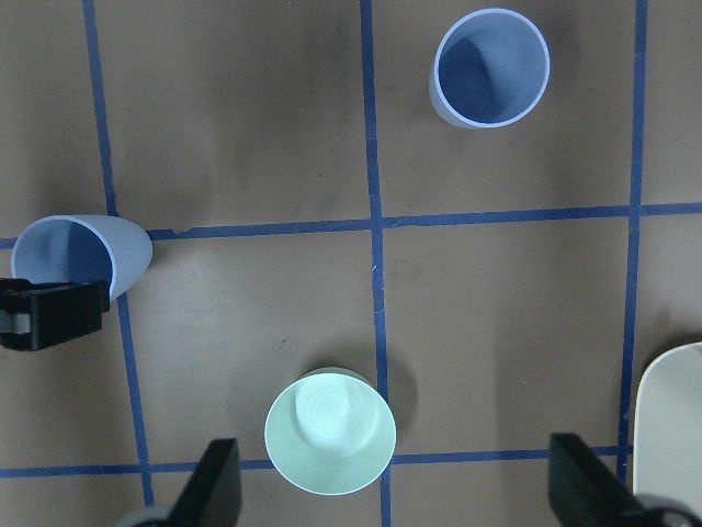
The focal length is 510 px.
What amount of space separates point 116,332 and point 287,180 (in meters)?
0.224

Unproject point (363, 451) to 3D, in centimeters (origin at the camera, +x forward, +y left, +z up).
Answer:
(49.6, -1.1, -18.2)

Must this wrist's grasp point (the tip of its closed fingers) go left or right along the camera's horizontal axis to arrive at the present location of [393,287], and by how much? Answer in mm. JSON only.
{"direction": "right", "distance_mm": 26}

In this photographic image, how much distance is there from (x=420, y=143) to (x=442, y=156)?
0.076 feet

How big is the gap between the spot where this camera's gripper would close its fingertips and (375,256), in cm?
32.4

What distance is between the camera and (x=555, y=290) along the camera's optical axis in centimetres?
48.0

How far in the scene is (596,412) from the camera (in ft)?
1.646

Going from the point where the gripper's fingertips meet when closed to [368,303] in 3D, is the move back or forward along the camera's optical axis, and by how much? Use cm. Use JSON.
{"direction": "forward", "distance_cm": 32.5}

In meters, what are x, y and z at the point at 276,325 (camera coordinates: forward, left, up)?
(0.491, 0.073, -0.058)

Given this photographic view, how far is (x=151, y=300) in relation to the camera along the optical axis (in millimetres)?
489

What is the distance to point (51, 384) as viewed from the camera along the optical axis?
0.507 metres

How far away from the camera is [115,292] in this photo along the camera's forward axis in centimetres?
40.2

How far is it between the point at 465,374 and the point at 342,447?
0.141 m

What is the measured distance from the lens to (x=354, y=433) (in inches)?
19.83

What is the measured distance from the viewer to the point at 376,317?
0.488 meters

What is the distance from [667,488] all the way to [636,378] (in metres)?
0.118

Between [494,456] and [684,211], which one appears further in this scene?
[494,456]

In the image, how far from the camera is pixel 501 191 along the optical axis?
1.523 ft

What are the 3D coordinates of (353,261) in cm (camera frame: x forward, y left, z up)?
(47.8, -0.1, 0.3)

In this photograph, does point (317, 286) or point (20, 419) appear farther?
point (20, 419)

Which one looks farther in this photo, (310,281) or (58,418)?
(58,418)

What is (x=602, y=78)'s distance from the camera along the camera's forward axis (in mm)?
444

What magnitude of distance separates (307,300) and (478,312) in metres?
0.163

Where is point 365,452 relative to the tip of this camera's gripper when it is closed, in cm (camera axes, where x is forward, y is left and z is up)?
(33.2, -0.1, -12.4)

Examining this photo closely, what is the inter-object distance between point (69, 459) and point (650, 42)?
679 millimetres
